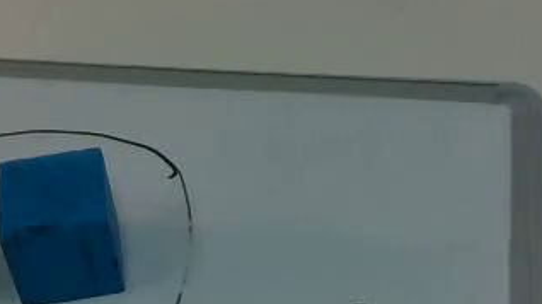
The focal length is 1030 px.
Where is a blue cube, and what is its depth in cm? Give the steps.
Pixel: (57, 210)
Edges: (46, 156), (69, 299)
Size in the image = √((69 − 46)² + (299 − 156)²) = 145 px
Real size ≈ 6.8 cm
Distance from the camera = focal length × real size ÷ size in the image = 1030 × 6.8 ÷ 145 = 48.3 cm
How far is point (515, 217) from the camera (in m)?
0.53
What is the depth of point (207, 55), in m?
0.64
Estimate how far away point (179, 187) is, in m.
0.55
